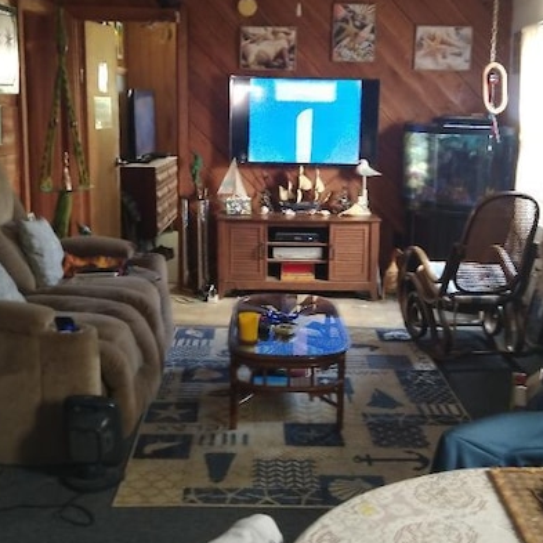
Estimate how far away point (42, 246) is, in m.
4.512
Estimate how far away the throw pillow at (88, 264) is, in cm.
486.3
